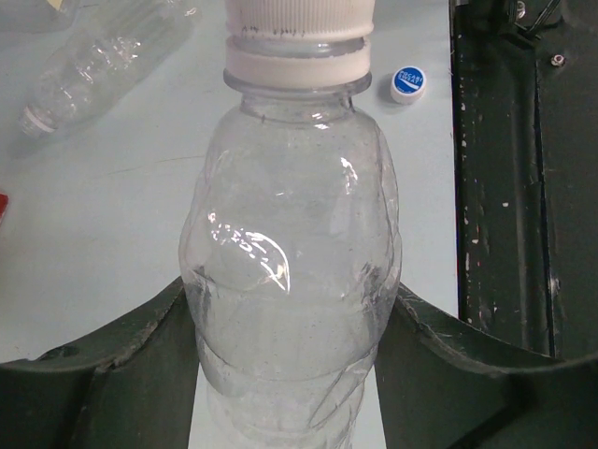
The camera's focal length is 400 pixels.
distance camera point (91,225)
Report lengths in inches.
15.8 inches
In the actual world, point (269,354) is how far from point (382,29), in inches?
14.2 inches
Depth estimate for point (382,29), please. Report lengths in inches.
14.8 inches
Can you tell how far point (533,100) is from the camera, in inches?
13.1 inches
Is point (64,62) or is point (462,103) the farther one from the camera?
Point (64,62)
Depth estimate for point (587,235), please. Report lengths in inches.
12.1 inches
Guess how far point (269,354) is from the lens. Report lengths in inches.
3.8 inches
